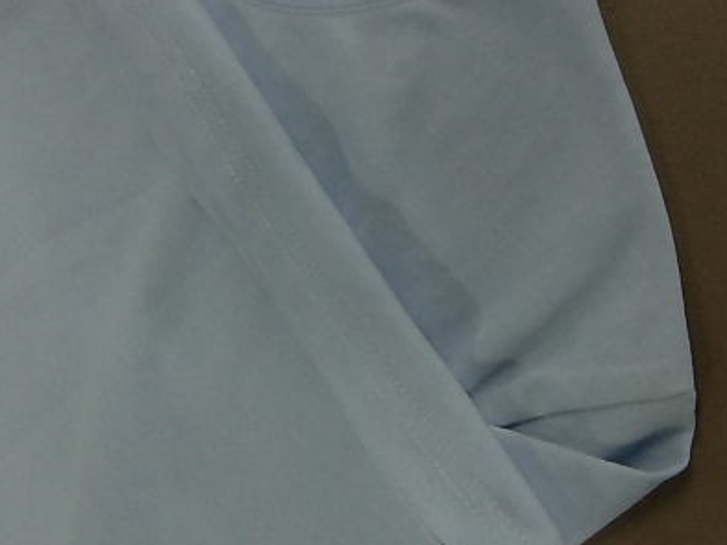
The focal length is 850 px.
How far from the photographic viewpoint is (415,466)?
272 mm

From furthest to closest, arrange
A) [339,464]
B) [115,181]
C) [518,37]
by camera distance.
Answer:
[115,181] → [339,464] → [518,37]

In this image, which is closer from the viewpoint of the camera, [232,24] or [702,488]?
[702,488]

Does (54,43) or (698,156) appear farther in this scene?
(54,43)

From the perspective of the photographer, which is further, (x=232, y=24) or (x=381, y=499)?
(x=232, y=24)

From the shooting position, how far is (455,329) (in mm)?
266

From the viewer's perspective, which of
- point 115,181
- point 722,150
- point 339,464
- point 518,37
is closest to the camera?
point 722,150

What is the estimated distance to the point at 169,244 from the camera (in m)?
0.309

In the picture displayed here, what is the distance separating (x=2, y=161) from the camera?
1.119 ft

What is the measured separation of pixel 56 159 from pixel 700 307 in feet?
0.777

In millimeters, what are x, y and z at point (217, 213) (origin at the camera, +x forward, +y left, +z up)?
(301, 51, 21)

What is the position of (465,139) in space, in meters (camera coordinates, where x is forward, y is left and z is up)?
(0.266, -0.032, 0.042)

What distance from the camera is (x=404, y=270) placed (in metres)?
0.273

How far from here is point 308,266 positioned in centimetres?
28.6

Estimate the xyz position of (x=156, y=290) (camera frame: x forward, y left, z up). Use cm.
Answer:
(31.1, 7.4, -0.7)

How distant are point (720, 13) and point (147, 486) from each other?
0.245m

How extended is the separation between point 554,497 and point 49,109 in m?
0.233

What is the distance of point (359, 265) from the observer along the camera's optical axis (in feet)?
0.916

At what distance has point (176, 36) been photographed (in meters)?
0.309

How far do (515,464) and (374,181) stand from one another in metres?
0.099

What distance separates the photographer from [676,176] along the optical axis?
0.242 meters

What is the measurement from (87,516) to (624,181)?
0.224m

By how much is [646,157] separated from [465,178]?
0.055m
